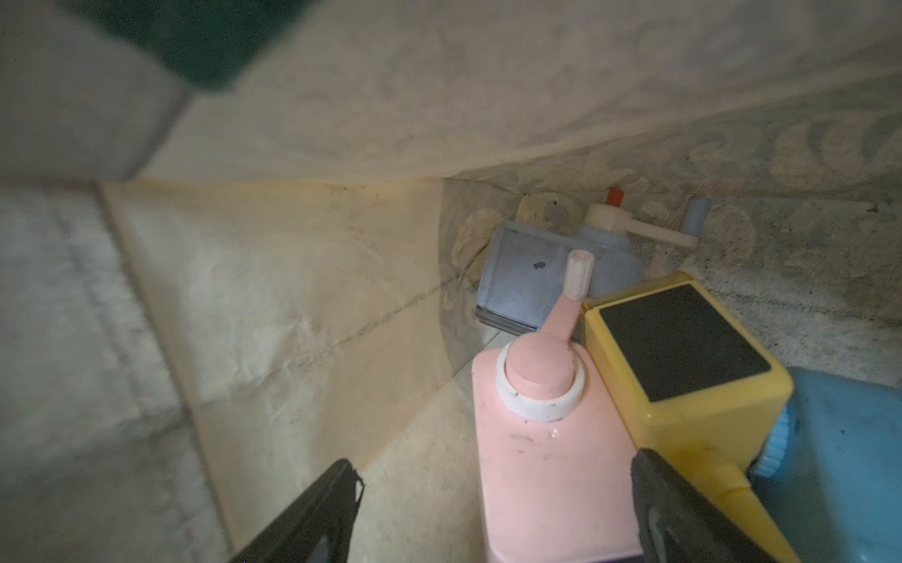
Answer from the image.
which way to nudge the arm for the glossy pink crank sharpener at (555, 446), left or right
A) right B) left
A
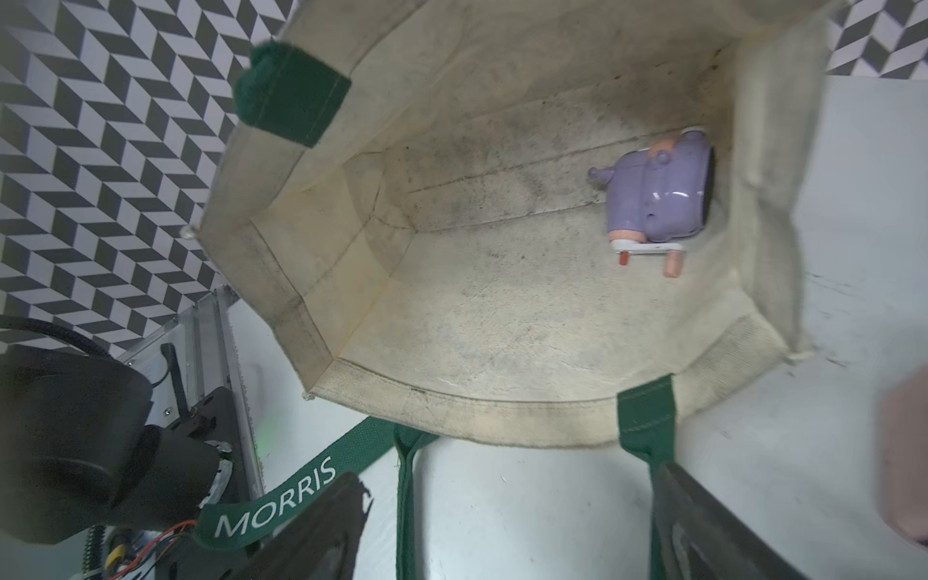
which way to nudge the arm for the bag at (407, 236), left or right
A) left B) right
A
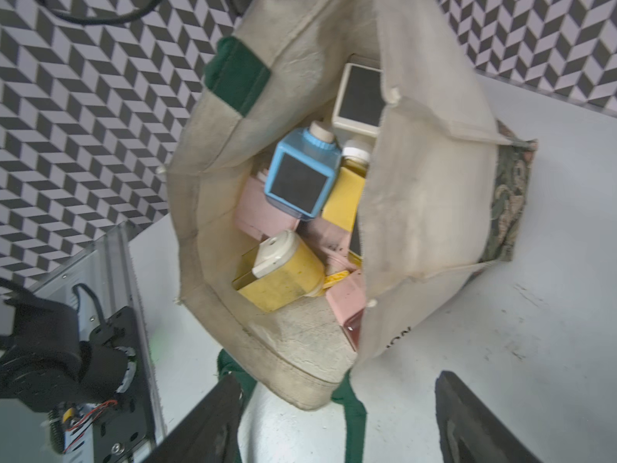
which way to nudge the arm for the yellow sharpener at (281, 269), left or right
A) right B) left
B
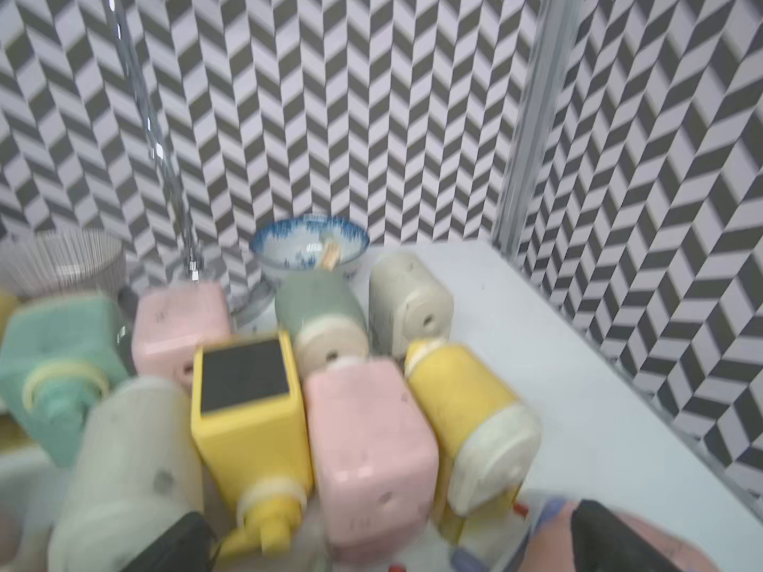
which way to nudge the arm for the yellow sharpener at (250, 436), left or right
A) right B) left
B
